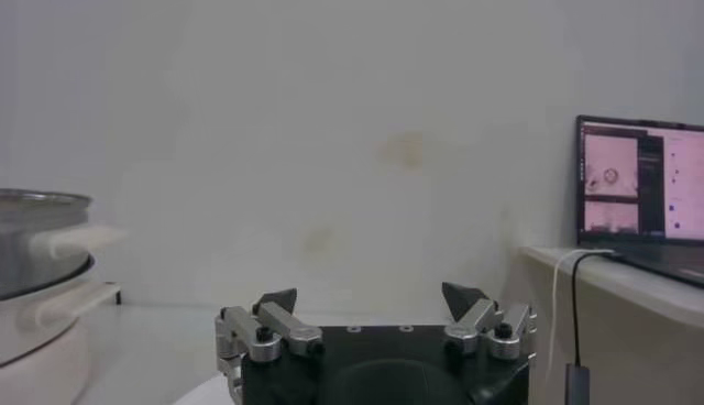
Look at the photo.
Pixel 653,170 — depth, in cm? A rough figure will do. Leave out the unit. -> 75
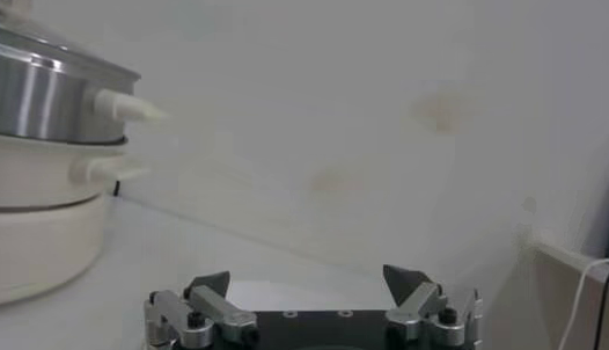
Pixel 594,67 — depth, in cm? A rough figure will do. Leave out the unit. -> 71
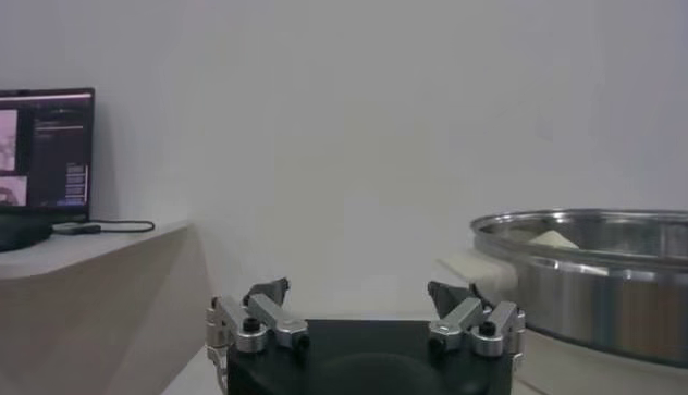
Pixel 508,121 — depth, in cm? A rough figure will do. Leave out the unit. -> 64
